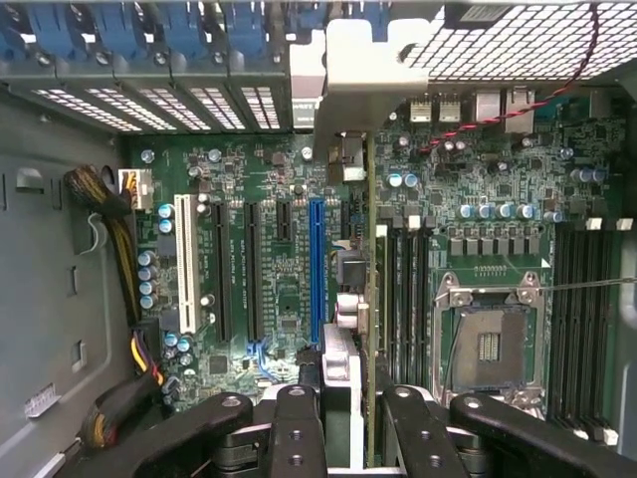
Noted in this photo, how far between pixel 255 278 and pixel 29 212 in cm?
12.6

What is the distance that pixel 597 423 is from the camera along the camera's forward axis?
26.3 cm

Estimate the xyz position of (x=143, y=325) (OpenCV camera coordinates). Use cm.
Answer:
(-10.7, 5.0, 24.0)

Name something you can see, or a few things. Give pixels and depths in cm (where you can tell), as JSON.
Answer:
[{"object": "gpu", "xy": [368, 284]}, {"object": "computer case", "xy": [61, 330], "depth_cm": 18.4}, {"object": "processor socket", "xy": [485, 349], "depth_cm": 26.5}, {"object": "motherboard", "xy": [278, 160], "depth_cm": 24.7}]

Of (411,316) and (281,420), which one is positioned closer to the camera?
(281,420)

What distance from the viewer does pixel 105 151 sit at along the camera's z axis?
0.227m

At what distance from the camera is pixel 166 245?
0.808 feet

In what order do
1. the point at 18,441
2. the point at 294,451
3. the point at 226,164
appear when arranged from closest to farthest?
1. the point at 294,451
2. the point at 18,441
3. the point at 226,164

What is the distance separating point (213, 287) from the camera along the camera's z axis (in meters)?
0.253

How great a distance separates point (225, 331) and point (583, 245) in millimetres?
244

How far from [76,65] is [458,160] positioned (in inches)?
8.31

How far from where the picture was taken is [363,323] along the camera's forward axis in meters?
0.134

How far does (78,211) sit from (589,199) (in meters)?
0.311

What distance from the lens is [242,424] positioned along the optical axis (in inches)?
3.82

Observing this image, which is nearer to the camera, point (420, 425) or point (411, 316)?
point (420, 425)

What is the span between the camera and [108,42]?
0.126 meters

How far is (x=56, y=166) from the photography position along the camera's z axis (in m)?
0.181

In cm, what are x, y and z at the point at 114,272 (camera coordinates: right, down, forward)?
(-12.3, 1.7, 23.7)
